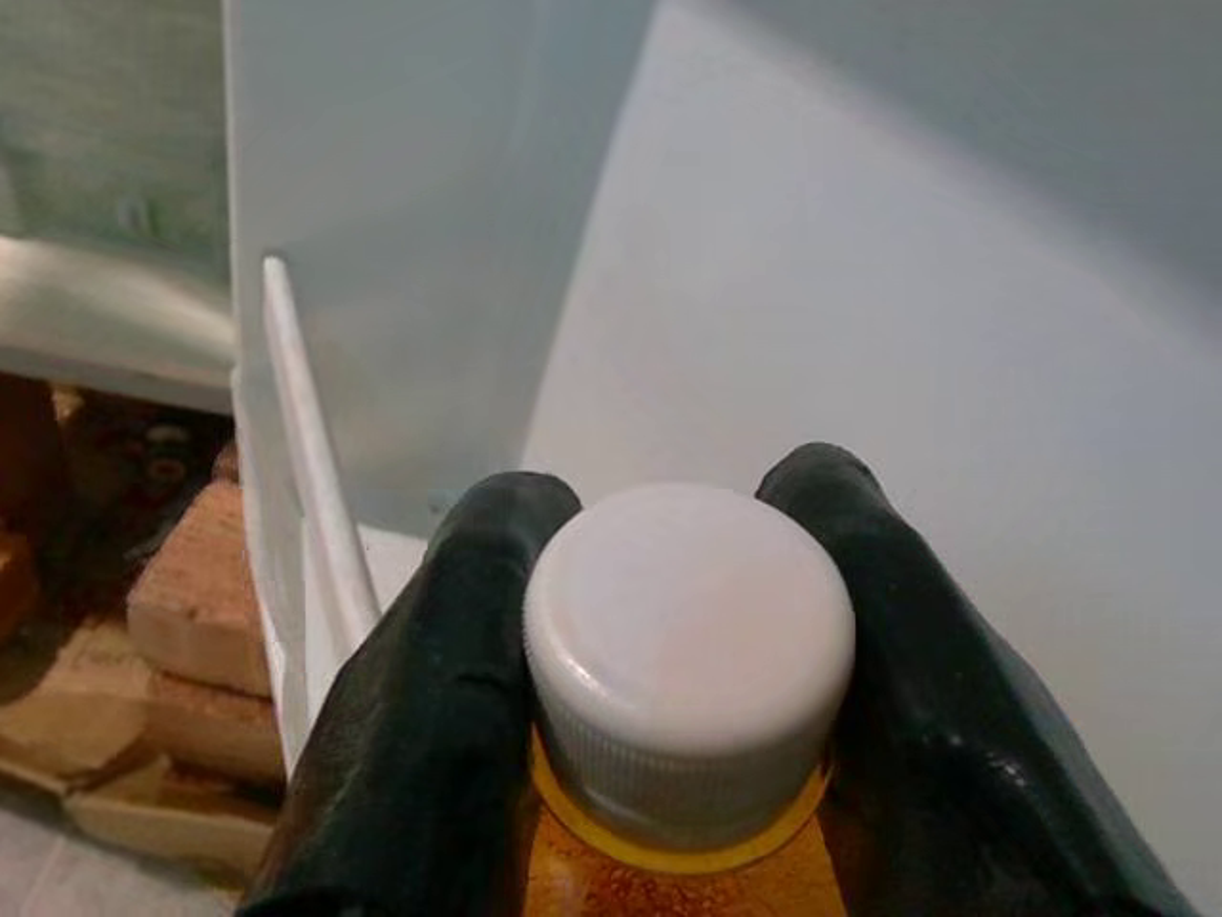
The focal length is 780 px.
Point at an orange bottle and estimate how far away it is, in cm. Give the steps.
Location: (678, 765)
Edge pixels: (539, 701), (839, 701)
Size in pixels = 839 - 539 = 300 px
Actual size: about 2.4 cm
Distance from the camera = focal length * actual size / size in pixels = 780 * 2.4 / 300 = 6.2 cm
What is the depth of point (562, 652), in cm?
6.0
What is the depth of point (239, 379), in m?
0.298
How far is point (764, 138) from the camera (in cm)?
17.8
